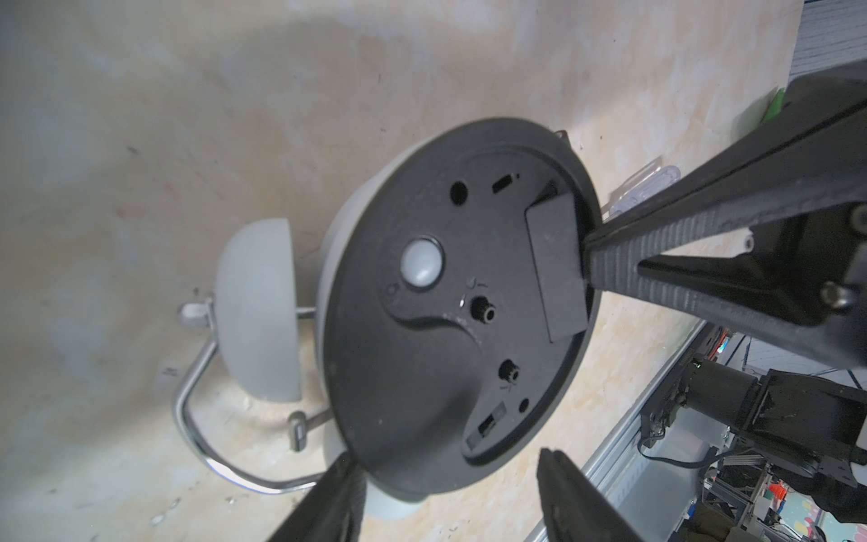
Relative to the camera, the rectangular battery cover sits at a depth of 102 millimetres.
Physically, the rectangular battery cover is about 49 millimetres in length.
